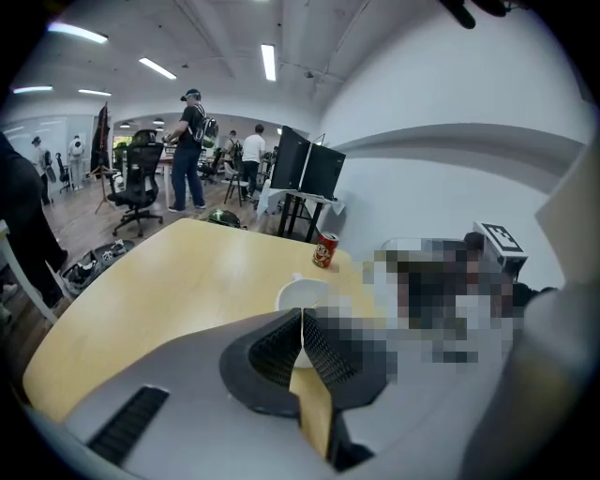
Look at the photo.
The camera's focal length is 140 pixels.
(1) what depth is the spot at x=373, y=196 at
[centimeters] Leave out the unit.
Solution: 121
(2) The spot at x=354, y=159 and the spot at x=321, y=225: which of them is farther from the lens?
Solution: spot at x=321, y=225
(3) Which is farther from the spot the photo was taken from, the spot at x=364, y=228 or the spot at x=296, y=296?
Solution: spot at x=364, y=228
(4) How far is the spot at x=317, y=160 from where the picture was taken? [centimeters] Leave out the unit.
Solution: 125
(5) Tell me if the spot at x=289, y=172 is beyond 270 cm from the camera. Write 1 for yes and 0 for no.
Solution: 0
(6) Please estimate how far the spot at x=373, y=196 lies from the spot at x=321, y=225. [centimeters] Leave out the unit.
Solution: 125
